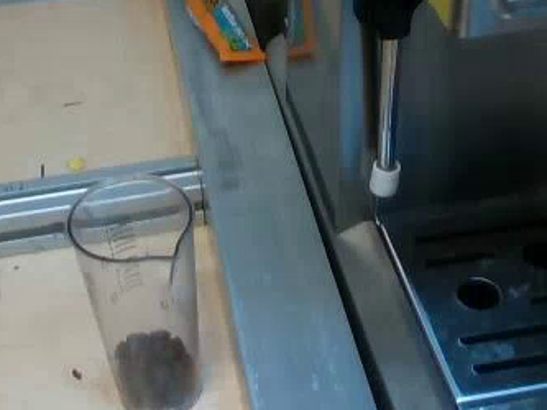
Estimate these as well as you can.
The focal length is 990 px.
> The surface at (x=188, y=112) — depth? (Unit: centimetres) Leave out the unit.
58.6
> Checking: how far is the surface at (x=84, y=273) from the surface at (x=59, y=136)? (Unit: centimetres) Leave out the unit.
24.1
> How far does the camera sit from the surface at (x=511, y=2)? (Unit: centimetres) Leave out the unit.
28.4
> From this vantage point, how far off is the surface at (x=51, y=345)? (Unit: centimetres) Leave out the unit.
50.2
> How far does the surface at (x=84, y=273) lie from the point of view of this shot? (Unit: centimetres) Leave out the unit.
40.4
